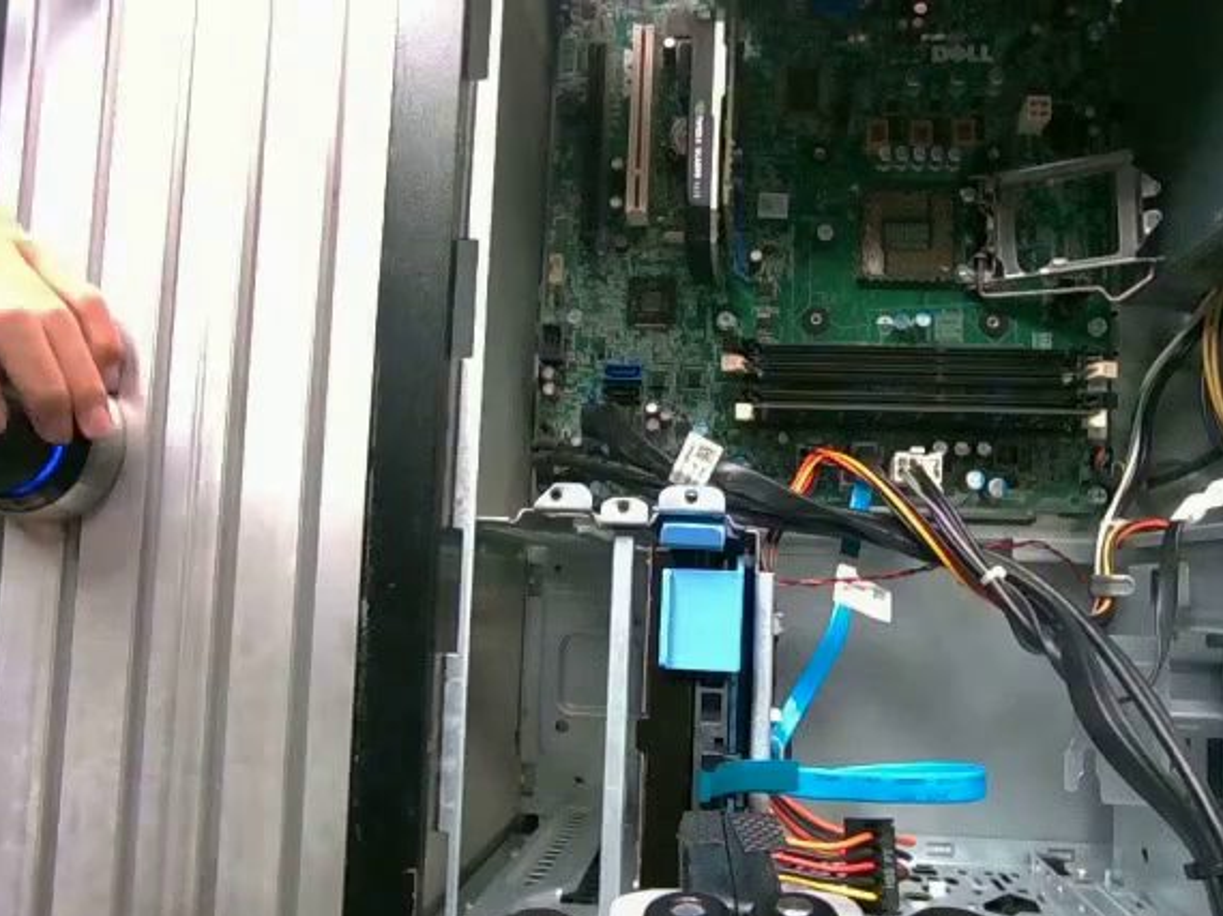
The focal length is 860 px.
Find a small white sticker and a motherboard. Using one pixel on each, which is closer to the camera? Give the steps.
Small white sticker: pixel (870, 599), depth ≈ 31.5 cm
Motherboard: pixel (850, 224), depth ≈ 36.9 cm
Comparison: 31.5 < 36.9
Answer: small white sticker
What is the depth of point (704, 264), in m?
0.323
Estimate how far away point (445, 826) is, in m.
0.214
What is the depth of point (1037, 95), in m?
0.364
